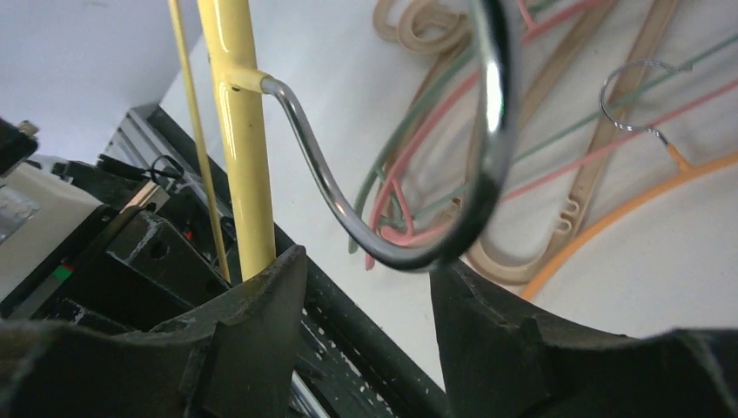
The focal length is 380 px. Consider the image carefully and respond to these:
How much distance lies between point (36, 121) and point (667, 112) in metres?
0.805

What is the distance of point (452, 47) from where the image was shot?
13.95 inches

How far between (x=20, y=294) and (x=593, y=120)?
337mm

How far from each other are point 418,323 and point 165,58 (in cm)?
64.2

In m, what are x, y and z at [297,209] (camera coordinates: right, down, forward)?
(-0.081, 0.000, 0.406)

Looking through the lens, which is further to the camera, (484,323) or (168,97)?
(168,97)

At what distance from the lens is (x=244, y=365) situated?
75mm

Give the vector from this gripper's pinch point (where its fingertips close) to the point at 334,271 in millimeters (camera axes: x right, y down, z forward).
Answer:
(-35, 43, 213)

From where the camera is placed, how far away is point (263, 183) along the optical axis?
10.6 centimetres

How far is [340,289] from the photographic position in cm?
35.8

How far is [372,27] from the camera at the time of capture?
419mm

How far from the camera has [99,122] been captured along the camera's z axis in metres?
0.641

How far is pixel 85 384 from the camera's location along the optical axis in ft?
0.126

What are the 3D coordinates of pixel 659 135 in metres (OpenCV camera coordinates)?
(0.196, -0.050, 0.254)

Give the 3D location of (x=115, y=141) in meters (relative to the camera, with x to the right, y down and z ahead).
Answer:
(-0.446, -0.118, 0.645)

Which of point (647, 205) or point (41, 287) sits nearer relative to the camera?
point (41, 287)

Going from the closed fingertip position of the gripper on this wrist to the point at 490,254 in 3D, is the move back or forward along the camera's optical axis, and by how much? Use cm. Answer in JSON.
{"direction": "forward", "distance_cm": 14.3}

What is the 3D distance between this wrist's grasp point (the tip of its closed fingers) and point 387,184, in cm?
18.1

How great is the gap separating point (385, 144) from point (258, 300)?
0.276 m

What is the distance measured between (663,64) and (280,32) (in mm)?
430

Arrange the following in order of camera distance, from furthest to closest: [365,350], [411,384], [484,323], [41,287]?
[365,350] > [411,384] > [41,287] > [484,323]

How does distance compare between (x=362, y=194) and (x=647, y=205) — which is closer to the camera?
(x=647, y=205)

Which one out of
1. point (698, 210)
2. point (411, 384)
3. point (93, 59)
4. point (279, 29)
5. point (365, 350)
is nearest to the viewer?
point (698, 210)

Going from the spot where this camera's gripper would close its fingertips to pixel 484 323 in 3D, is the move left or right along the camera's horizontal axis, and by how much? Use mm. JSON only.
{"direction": "right", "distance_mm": 25}

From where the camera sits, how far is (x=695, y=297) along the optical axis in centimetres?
22.7

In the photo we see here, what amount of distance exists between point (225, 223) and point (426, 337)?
0.281 meters

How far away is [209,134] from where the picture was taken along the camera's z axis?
1.728 ft
